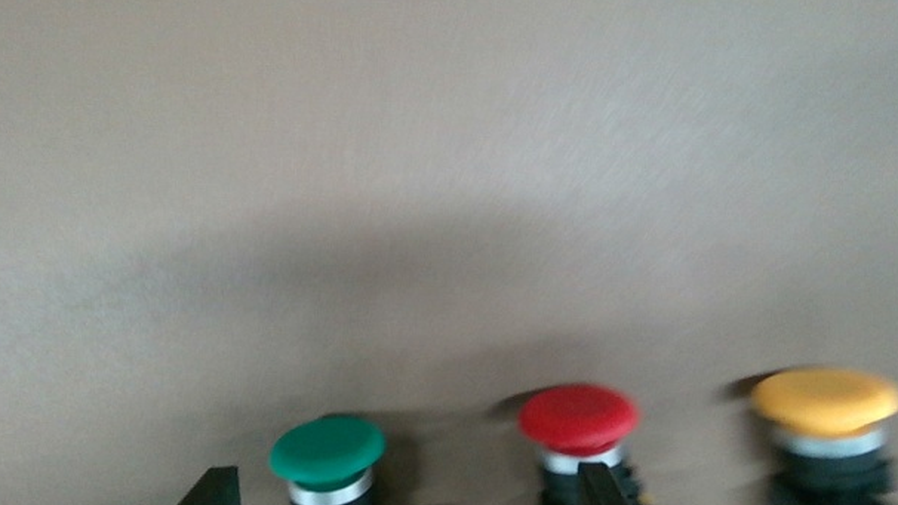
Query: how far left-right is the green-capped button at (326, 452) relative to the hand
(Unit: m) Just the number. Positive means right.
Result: -0.03
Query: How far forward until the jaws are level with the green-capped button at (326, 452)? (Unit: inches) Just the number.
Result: 1
